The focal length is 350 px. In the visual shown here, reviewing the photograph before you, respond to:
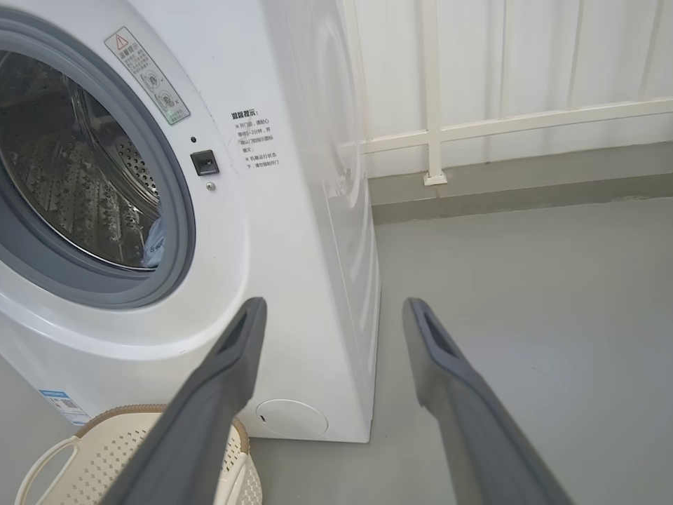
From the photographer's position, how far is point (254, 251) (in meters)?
0.34

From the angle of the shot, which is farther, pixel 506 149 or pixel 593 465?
pixel 506 149

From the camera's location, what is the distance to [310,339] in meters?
0.39

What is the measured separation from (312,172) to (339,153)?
0.12 meters

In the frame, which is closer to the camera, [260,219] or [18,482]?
[260,219]

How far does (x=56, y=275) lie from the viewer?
17.20 inches

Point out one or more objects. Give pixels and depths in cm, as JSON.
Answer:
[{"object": "white railing", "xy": [541, 116], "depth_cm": 99.8}]

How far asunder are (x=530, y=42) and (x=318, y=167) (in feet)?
3.12

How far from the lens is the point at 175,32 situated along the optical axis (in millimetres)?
240

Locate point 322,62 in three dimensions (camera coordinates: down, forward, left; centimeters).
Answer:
(-19.6, 35.2, 1.5)

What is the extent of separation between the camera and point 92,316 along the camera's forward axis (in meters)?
0.46

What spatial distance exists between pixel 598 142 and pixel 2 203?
1472 mm

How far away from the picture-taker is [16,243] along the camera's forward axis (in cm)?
42.1

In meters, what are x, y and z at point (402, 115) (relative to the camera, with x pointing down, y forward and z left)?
(-0.414, 1.044, -0.199)

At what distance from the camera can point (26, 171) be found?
1.535 feet

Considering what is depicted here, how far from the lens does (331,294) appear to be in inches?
13.96

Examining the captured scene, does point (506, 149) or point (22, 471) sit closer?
point (22, 471)

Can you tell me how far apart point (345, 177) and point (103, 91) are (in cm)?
26.8
